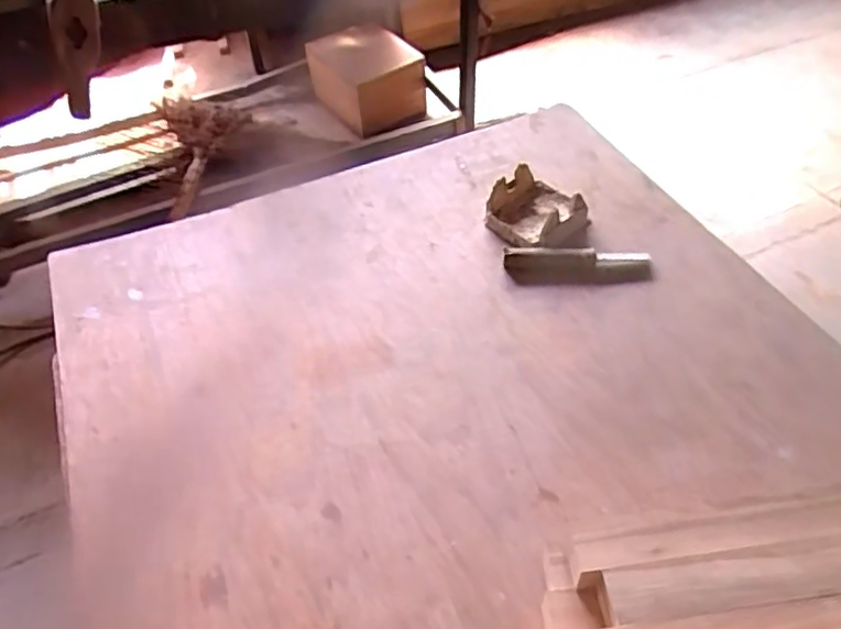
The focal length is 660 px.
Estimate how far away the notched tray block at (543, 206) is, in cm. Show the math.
Opposite edges: (485, 207), (588, 207)
Actual size: about 13.8 cm
Size in pixels = 588 - 485 = 103 px
Depth = focal length * actual size / size in pixels = 660 * 13.8 / 103 = 88.4 cm
